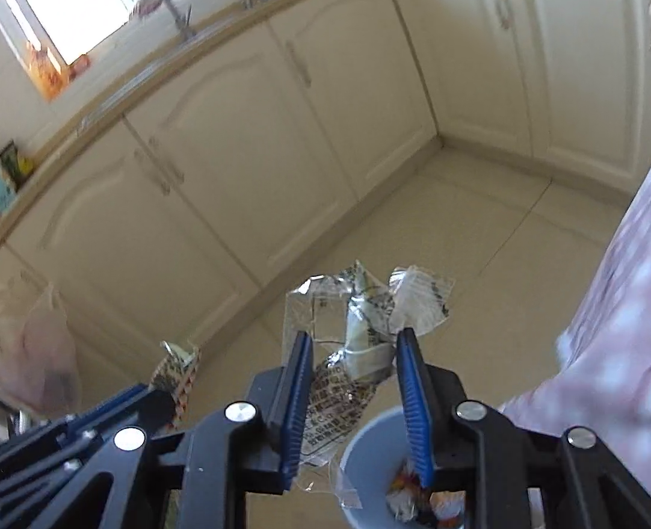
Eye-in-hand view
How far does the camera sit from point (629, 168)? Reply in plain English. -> The z-distance from the camera to point (629, 168) is 70.6cm.
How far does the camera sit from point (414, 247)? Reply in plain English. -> The z-distance from the camera to point (414, 247) is 109.5cm.
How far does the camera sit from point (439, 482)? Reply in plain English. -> The z-distance from the camera to point (439, 482) is 6.6cm.
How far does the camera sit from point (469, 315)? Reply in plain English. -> The z-distance from the camera to point (469, 315) is 87.6cm.
